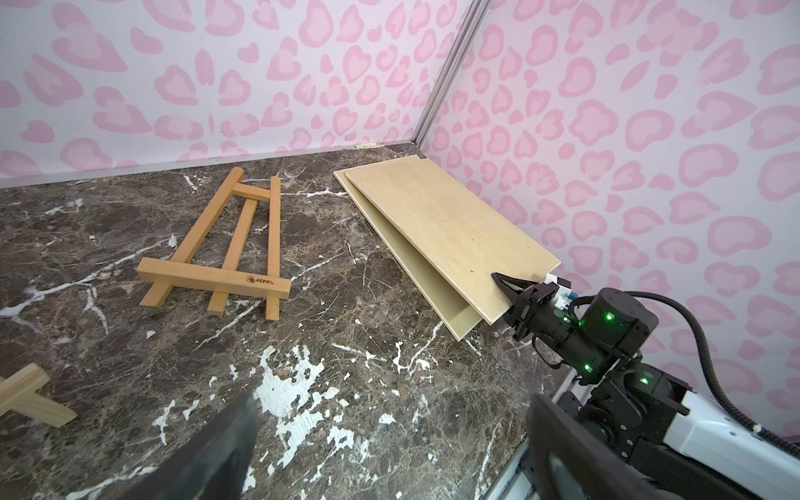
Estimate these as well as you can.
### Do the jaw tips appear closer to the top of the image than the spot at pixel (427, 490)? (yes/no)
Yes.

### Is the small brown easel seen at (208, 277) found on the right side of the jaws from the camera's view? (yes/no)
No.

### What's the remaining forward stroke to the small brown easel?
10.6 inches.

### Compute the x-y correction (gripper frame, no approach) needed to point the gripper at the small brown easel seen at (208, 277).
Left by 10.0 inches; down by 4.7 inches.

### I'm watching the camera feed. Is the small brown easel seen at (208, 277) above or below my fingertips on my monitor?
Above.

